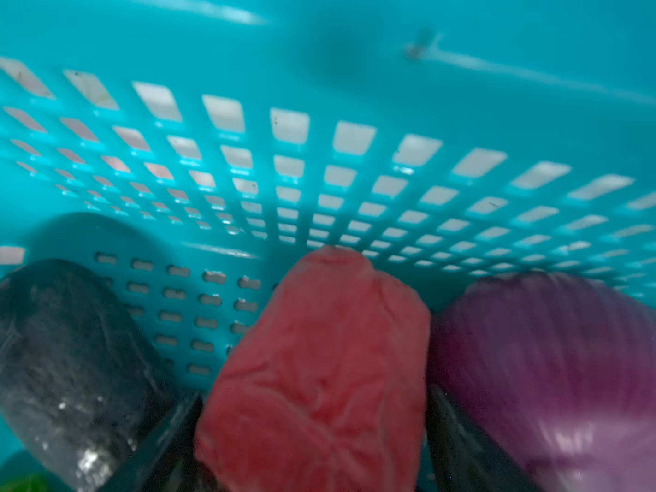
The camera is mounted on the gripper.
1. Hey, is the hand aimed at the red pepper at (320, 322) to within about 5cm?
yes
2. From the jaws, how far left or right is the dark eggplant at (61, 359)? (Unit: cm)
left 7.3cm
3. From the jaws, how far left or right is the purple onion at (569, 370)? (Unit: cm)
right 6.5cm
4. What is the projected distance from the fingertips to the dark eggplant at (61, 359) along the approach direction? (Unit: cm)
0.5cm
